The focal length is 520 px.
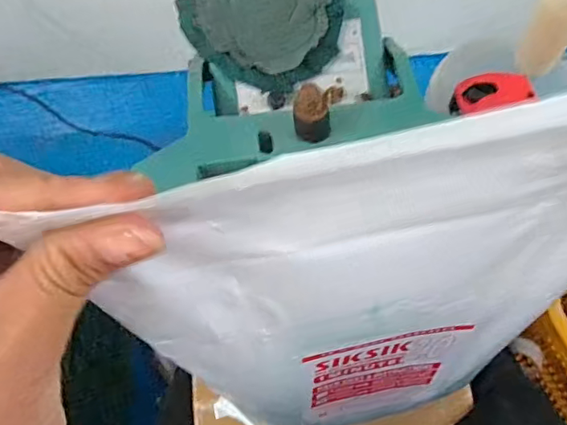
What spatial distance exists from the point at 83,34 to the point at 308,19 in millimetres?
985

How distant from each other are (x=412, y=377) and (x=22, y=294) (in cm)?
25.8

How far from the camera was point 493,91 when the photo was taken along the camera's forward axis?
70.5cm

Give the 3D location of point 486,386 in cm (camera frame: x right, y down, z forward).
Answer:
(21.7, 18.6, 52.8)

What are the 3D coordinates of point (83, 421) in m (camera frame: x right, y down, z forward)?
(-0.337, 0.359, 0.949)

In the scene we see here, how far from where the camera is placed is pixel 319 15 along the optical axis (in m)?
0.511

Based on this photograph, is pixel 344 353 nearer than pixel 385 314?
No

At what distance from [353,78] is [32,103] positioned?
1055mm

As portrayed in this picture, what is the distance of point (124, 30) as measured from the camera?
1.340 metres

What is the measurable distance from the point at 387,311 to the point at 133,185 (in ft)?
0.460

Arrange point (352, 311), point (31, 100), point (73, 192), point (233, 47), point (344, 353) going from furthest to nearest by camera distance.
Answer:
point (31, 100), point (233, 47), point (344, 353), point (352, 311), point (73, 192)

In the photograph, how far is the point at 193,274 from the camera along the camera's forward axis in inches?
7.17

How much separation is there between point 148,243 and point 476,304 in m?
0.179

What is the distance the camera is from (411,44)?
4.279ft

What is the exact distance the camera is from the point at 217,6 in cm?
51.2

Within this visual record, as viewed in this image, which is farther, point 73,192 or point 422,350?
point 422,350

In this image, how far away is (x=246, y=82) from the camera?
20.38 inches

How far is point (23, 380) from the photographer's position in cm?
13.7

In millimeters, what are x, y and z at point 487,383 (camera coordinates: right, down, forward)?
(219, 183, 530)

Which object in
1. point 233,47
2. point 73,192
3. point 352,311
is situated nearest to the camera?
point 73,192

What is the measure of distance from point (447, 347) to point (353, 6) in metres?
0.368

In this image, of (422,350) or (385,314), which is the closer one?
(385,314)

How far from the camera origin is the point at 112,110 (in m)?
1.385
